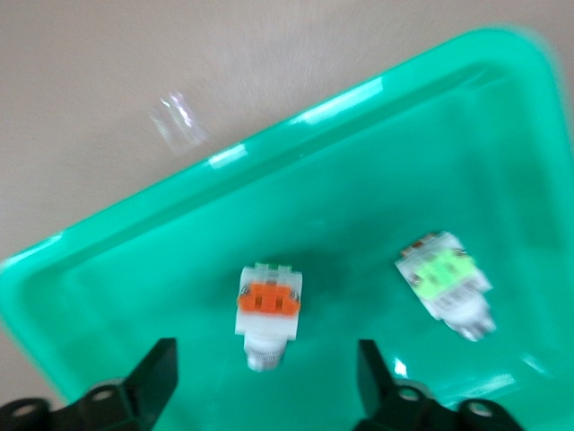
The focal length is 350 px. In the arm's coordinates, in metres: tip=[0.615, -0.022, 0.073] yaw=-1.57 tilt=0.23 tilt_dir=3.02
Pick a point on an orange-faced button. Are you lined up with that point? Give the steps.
Orange-faced button: pixel (267, 312)
Where the gripper would land: (273, 310)
Gap right in the picture ~ -0.003 m
Gap up in the picture ~ -0.001 m
Picture right, in the arm's axes = (cos(yaw), sin(yaw)) = (cos(-1.57), sin(-1.57)) = (0.001, -1.000)
Picture up, in the arm's axes = (-sin(yaw), cos(yaw)) = (1.000, 0.001)
Move = gap right * picture right + gap up * picture up = -0.003 * (0.001, -1.000) + (-0.001) * (1.000, 0.001) = (-0.001, 0.003) m
New position = tip + move = (0.615, -0.022) + (-0.001, 0.003) = (0.614, -0.019) m
Distance to move = sqrt((-0.001)**2 + 0.003**2) = 0.003 m
Lined up (within 0.02 m)? 0.003 < 0.02, so yes
